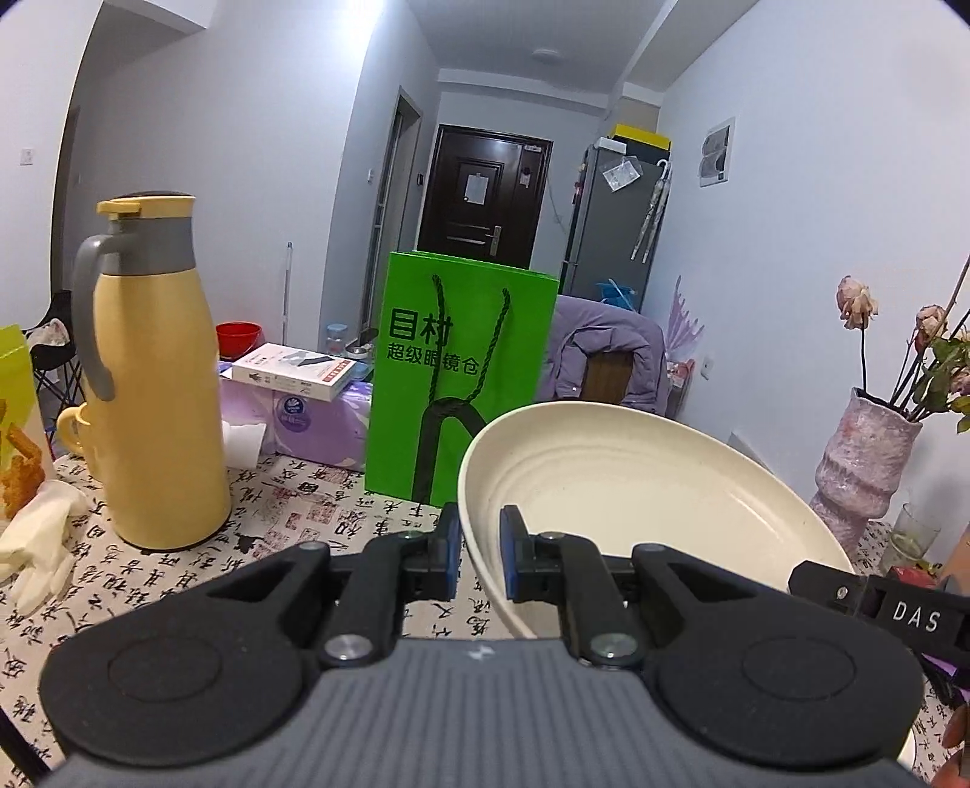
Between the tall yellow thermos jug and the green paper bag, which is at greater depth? green paper bag
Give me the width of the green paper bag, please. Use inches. 6.8
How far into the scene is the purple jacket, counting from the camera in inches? 45.7
